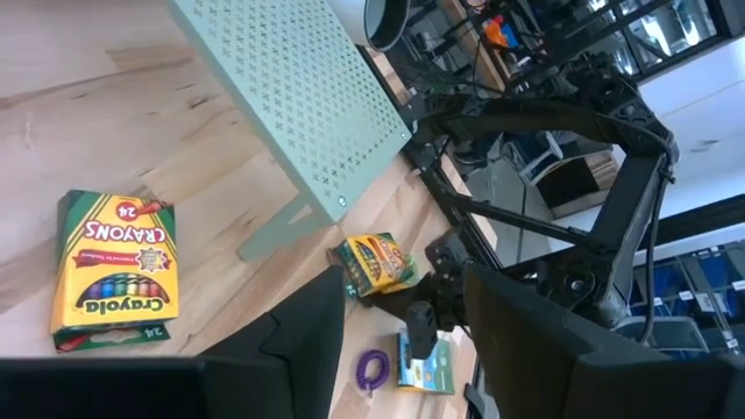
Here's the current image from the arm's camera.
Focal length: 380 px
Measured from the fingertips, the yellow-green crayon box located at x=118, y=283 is 25.0 cm away.
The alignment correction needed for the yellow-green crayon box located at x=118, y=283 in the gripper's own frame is 19.3 cm to the left and 8.2 cm down.
